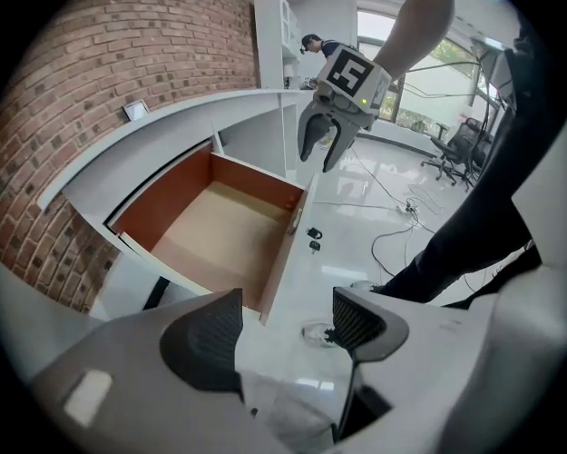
range to point (359, 143): 1869 millimeters.
point (357, 283) depth value: 582 millimeters.
point (202, 230) distance to camera: 306 millimeters.
point (387, 173) depth: 1278 millimeters.
